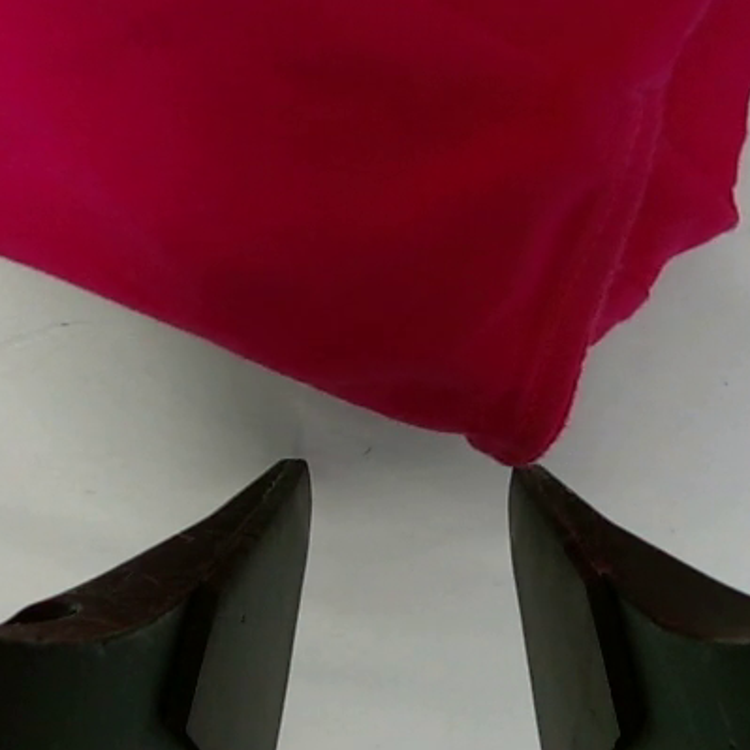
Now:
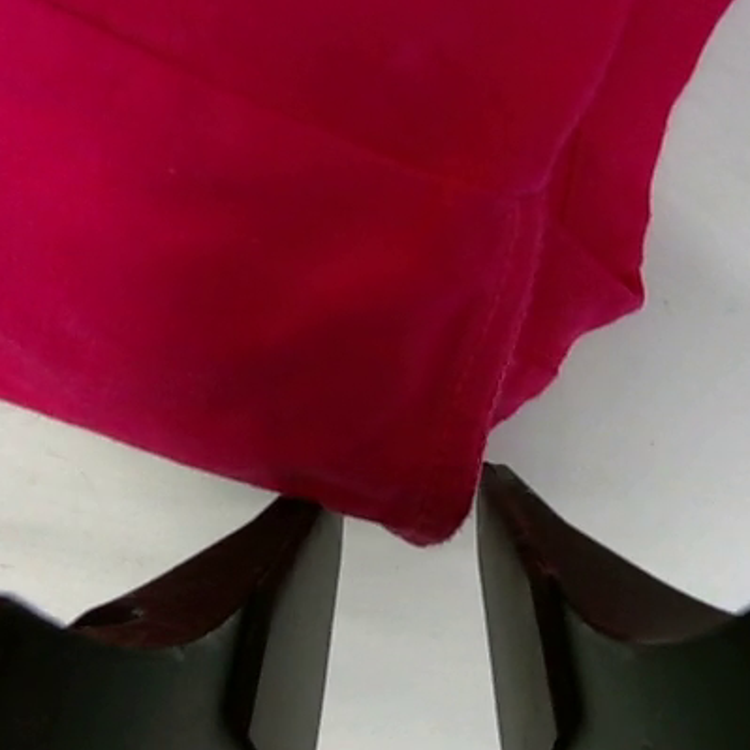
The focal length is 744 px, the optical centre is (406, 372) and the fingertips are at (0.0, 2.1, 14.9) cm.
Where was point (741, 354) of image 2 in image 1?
out of view
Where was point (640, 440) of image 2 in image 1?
[713, 375]
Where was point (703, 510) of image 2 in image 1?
out of view
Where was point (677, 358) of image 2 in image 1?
out of view
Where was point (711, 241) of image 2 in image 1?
out of view
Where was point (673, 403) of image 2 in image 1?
[749, 335]
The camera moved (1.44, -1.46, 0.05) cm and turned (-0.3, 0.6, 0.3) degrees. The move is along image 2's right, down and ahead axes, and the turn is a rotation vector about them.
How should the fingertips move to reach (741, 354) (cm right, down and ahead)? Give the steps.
Same point in image 1: out of view, so can't triangulate
Depth ≈ 15.3 cm
Right of the camera = (x − centre x) × depth / focal length = (741 − 406) × 15.3 / 744 = 6.9 cm
Down from the camera = (y − centre y) × depth / focal length = (354 − 372) × 15.3 / 744 = -0.4 cm
Offset = (right, down, depth) − fingertips = (6.9, -0.4, 15.3) − (0.0, 2.1, 14.9) = (6.9, -2.5, 0.4) cm
Between the fingers? no
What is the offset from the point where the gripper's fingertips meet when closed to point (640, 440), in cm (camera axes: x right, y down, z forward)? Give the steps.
Same point in image 1: (713, 375)
Lens distortion: small
Without the rotation = (713, 375) rotated by (0.3, -0.6, -0.3) degrees = (704, 370)
Parallax in y = 370 − 440 = -70 px
Pixels from centre = 370 − 372 = -2 px
Depth = (focal length × move down − pixels from centre × move ahead) / parallax = (744 × (-1.46) − (-2) × 0.05) / (-70) = (-1086.24 − (-0.1)) / (-70) = -1086.14 / (-70) = 15.5 cm
Right of the camera = (x − centre x) × depth / focal length = (640 − 406) × 15.5 / 744 = 4.9 cm
Down from the camera = (y − centre y) × depth / focal length = (440 − 372) × 15.5 / 744 = 1.4 cm
Offset = (right, down, depth) − fingertips = (4.9, 1.4, 15.5) − (0.0, 2.1, 14.9) = (4.9, -0.7, 0.6) cm
Between the fingers? maybe
